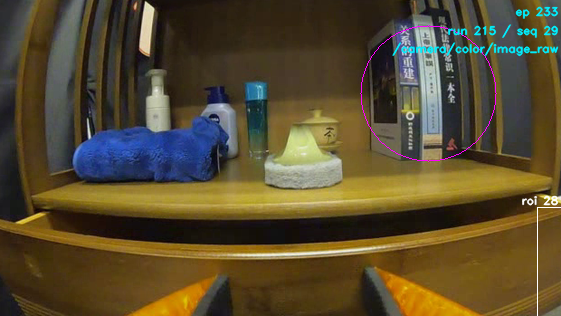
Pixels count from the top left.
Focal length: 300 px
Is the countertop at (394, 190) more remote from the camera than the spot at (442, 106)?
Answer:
No.
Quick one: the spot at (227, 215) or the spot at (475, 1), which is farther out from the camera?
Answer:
spot at (475, 1)
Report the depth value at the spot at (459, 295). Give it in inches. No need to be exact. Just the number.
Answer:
6
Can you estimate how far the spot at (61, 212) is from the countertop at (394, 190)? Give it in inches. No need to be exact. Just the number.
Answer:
14
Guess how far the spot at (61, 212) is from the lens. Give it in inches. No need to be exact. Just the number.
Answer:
10
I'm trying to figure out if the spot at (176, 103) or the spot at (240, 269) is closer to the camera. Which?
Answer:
spot at (240, 269)
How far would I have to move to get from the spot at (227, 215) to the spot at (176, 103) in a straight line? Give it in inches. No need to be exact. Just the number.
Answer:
18
